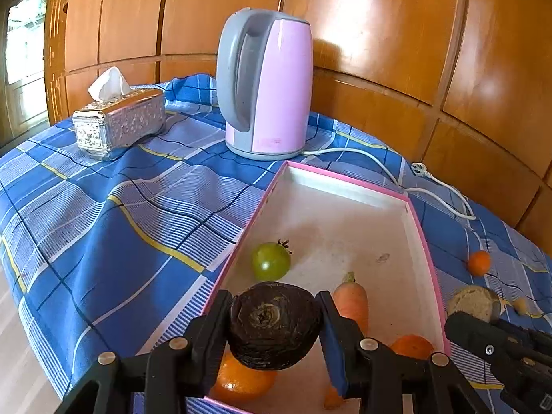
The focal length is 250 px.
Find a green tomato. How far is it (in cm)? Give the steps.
Location: (270, 260)
Edges: (252, 264), (290, 258)
Span in the image = √((290 − 252)² + (264 − 258)²) = 38 px
Real span ≈ 3.2 cm
Distance = focal length × real span ÷ span in the image = 250 × 3.2 ÷ 38 = 21.1 cm
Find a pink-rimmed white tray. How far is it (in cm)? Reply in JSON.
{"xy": [354, 233], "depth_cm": 27.4}
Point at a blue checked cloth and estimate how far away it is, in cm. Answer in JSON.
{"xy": [115, 212], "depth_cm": 21.7}
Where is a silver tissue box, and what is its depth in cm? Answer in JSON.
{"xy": [120, 123], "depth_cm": 33.1}
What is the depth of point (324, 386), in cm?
14.3
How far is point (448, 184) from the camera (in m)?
0.47
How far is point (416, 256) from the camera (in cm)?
24.4
